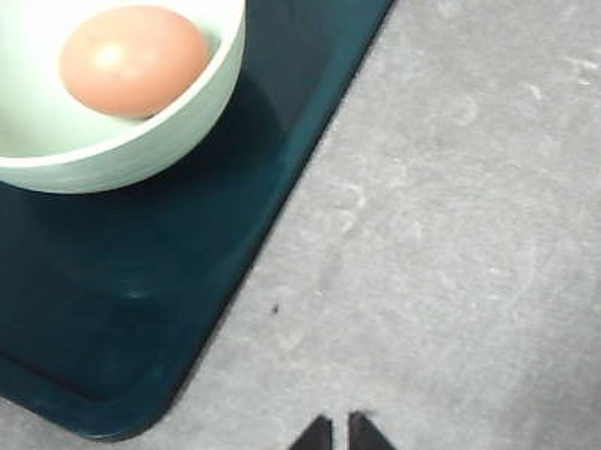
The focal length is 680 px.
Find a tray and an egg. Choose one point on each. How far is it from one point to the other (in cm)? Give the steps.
Tray: pixel (76, 304), depth ≈ 26.5 cm
Egg: pixel (133, 57), depth ≈ 26.5 cm
Gap in the image plane ≈ 9.8 cm
Depth gap = 26.5 - 26.5 = 0.0 cm
Distance = √(gap in the image plane² + depth gap²) = √(9.8² + 0.0²) = 9.8 cm
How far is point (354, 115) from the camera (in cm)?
29.5
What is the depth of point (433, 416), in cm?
24.1
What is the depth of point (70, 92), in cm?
27.4
